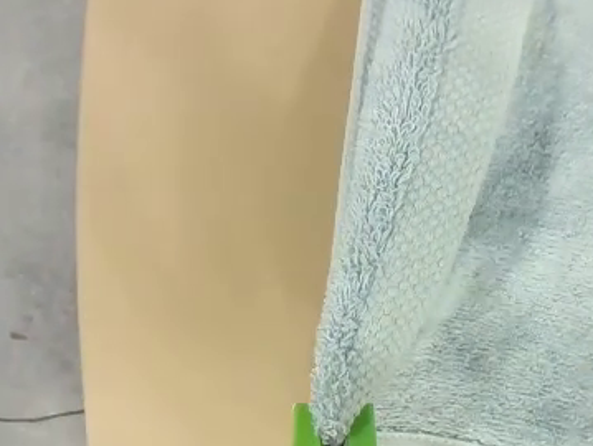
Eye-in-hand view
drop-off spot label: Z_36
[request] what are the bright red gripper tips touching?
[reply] the gripper tips are actually green, and they're at the edge of the towel.
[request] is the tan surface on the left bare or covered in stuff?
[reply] it's bare, with nothing sitting on that part.
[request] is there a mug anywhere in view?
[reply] no, there's no mug in view.
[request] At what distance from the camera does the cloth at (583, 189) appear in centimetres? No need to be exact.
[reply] Approx. 17 cm.
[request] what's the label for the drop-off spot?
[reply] the drop-off spot is labelled Z_36.
